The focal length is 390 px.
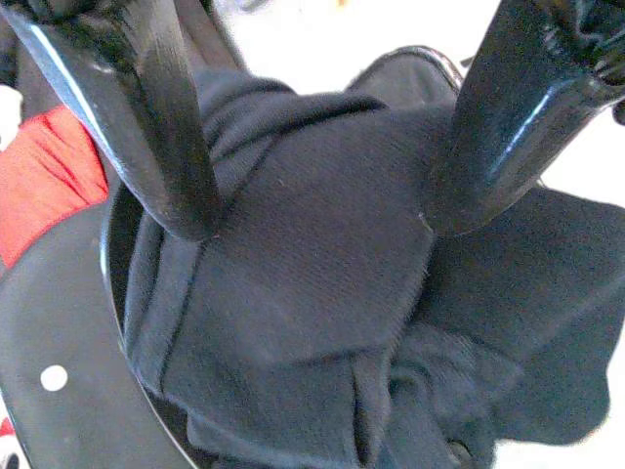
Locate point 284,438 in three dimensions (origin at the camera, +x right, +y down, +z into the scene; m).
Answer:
(-0.008, 0.057, 0.108)

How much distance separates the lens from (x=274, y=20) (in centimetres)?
87.6

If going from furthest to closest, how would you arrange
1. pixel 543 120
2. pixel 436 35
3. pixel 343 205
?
1. pixel 436 35
2. pixel 343 205
3. pixel 543 120

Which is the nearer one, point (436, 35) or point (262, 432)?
point (262, 432)

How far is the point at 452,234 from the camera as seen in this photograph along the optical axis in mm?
99

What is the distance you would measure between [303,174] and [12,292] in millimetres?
392

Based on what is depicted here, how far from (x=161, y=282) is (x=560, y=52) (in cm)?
10.9

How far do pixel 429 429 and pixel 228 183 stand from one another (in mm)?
96

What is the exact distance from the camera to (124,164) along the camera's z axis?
0.224 ft

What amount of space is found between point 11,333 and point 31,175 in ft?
1.21

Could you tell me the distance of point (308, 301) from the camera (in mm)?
103

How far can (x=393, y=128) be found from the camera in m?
0.10

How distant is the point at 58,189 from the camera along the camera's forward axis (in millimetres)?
614

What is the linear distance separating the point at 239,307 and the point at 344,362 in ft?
0.11

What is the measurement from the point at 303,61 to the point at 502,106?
34.61 inches

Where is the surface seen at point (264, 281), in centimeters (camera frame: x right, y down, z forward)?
(-1.3, 1.2, 10.6)

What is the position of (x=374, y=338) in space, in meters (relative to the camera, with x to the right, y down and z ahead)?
(0.017, 0.027, 0.103)

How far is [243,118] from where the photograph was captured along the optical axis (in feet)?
0.37

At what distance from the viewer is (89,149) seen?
2.051 ft

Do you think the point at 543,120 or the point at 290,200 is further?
the point at 290,200

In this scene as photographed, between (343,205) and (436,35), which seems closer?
(343,205)

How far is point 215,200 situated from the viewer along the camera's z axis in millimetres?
100

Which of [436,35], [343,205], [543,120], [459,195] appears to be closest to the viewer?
[543,120]
